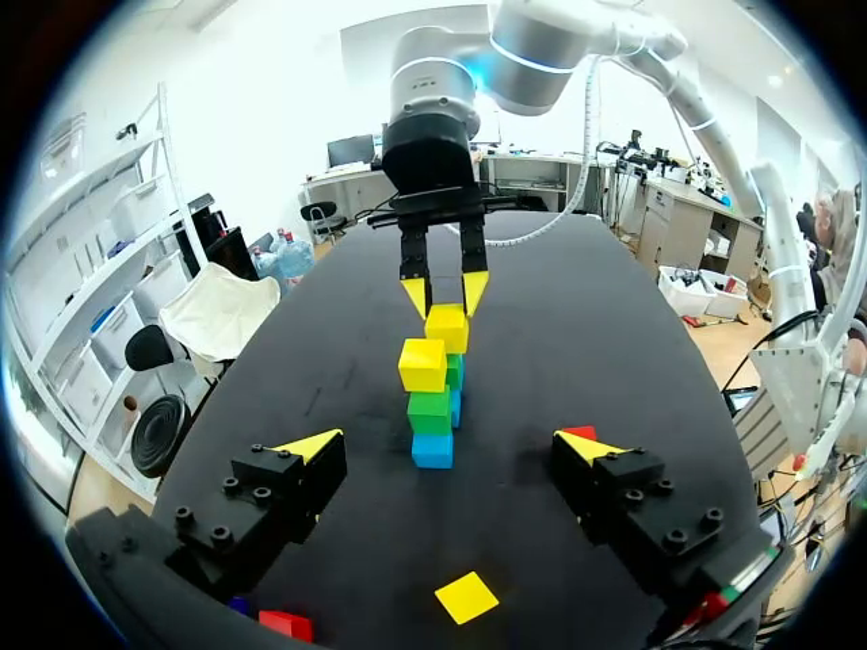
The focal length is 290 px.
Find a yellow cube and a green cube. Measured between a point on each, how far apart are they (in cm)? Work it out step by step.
Yellow cube: pixel (447, 324), depth ≈ 22.5 cm
Green cube: pixel (428, 409), depth ≈ 20.7 cm
Difference across the image ≈ 6.5 cm
Depth difference = 22.5 - 20.7 = 1.8 cm
Straight-line distance = √(difference across the image² + depth difference²) = √(6.5² + 1.8²) = 6.7 cm
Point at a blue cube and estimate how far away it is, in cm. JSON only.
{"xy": [431, 450], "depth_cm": 21.0}
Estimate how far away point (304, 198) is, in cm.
245.5
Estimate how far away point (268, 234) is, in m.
2.001
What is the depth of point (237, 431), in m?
0.256
